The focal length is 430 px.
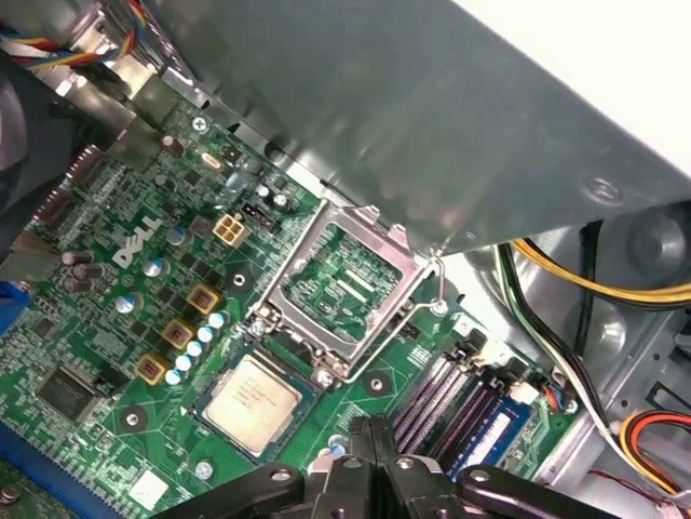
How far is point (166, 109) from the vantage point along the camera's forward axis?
0.19m

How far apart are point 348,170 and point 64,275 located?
5.29 inches

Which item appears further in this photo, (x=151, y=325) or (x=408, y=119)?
(x=151, y=325)

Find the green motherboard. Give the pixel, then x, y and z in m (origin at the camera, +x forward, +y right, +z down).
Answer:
[131,325], at (0.185, -0.094, 0.027)

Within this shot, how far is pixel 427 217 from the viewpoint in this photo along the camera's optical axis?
0.448 feet

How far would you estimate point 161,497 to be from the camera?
182mm

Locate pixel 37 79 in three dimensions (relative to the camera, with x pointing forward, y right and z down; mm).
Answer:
(112, -82, -49)

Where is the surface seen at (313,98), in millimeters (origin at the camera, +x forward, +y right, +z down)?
(109, -8, -42)

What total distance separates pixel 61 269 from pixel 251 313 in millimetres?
86

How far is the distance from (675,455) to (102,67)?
24.8 centimetres

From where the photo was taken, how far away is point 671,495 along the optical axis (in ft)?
0.53

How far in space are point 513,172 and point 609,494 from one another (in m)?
0.20

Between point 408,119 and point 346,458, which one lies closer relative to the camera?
point 408,119

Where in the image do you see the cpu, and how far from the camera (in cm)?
(251, 401), 17.9 cm

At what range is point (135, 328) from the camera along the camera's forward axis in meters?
0.18

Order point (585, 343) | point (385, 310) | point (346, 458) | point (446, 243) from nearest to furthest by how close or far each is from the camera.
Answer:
1. point (346, 458)
2. point (446, 243)
3. point (385, 310)
4. point (585, 343)

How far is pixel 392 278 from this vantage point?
18.9 cm

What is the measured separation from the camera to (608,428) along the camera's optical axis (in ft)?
0.58

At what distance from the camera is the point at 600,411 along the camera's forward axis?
0.582ft
